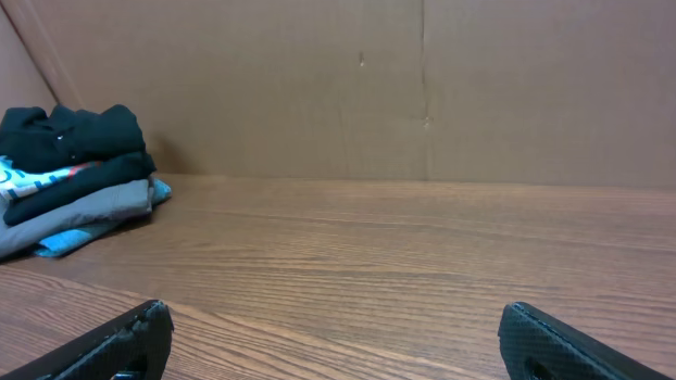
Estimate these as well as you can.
1. Which has more distance from the camera: the surface at (637, 341) or the surface at (265, 178)?
The surface at (265, 178)
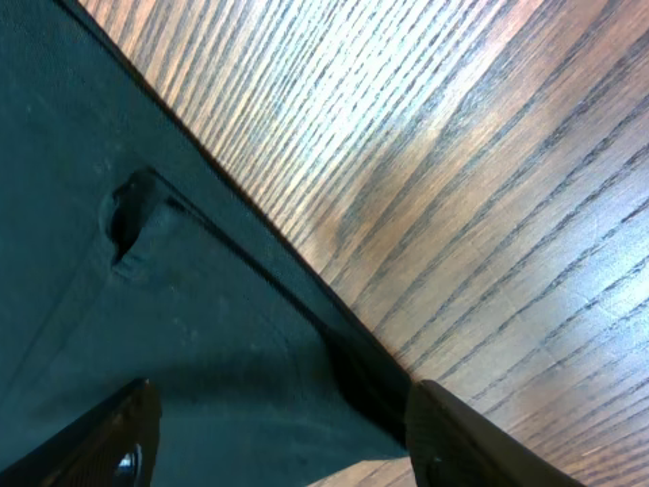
2. Which has more distance from the camera: the surface at (192, 126) or the surface at (56, 411)?
The surface at (56, 411)
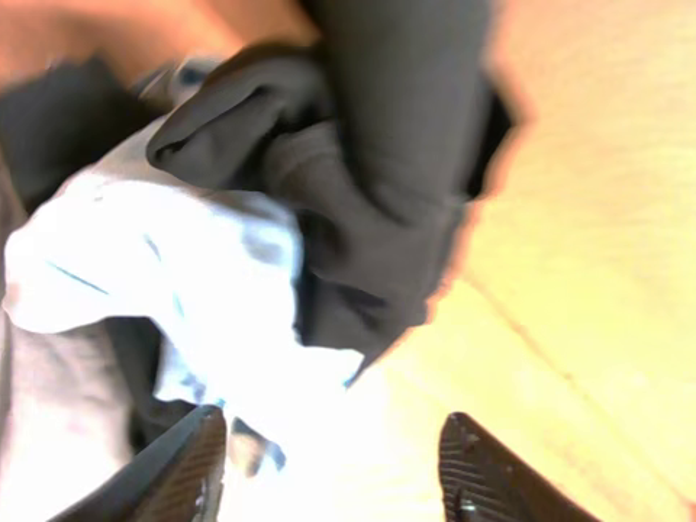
3. Which has more distance from the camera: the surface at (318, 322) or the surface at (329, 139)?
The surface at (318, 322)
